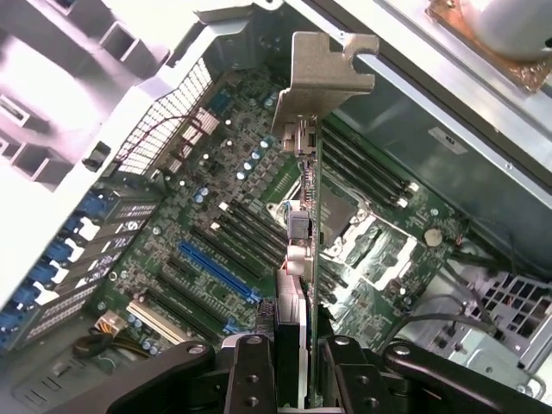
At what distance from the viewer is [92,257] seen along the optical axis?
0.28 m

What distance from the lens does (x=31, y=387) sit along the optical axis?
9.84 inches

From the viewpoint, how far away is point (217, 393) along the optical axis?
9.5cm

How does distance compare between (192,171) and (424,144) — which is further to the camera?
(192,171)

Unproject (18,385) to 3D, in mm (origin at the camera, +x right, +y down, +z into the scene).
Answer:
(-187, 127, 244)

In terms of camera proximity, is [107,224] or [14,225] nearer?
[107,224]

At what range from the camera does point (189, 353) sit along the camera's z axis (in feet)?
0.32

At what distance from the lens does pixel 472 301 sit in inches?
14.98

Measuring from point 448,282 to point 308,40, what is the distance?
0.36 meters

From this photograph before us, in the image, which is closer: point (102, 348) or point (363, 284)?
point (102, 348)

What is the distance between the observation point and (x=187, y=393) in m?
0.09

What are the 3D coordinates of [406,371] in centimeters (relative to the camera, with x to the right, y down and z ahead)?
(3.6, 4.5, 9.4)

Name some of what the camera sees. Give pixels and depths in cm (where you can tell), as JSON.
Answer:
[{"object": "motherboard", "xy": [215, 233], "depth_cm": 36.1}, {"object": "gpu", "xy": [304, 216]}]

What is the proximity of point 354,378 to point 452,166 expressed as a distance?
250 mm

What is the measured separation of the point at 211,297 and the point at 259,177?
0.14 meters

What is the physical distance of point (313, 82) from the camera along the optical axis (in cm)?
9.5

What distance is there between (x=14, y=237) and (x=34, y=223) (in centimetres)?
21.9

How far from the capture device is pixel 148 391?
0.08m
